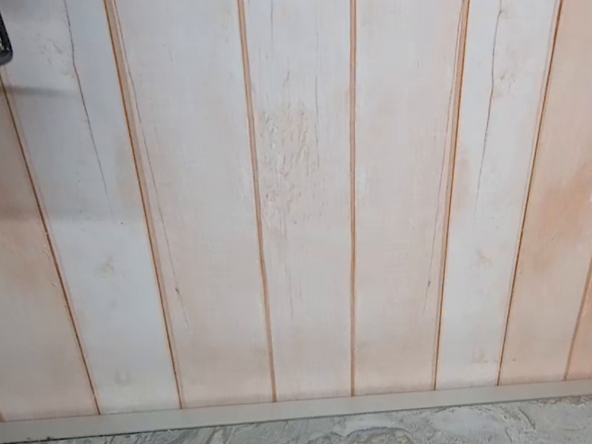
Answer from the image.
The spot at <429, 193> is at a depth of 38.9 centimetres.
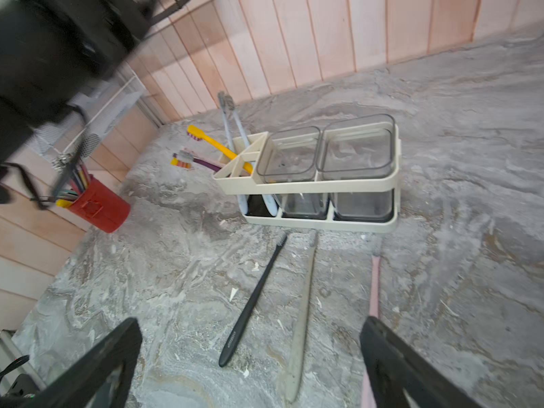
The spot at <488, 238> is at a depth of 26.9 centimetres.
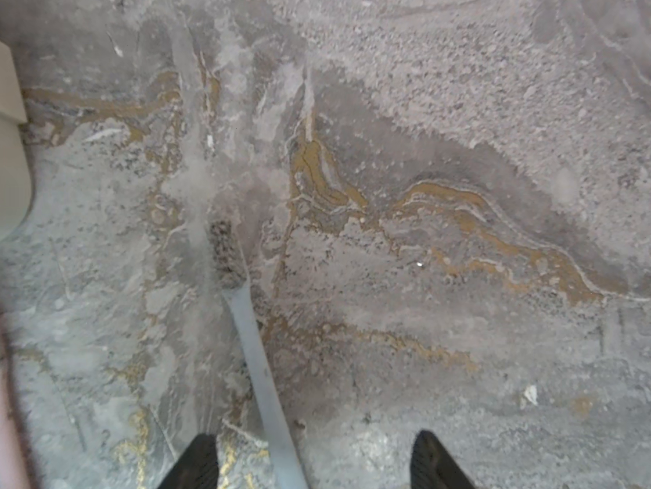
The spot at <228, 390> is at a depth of 12.2 centimetres.
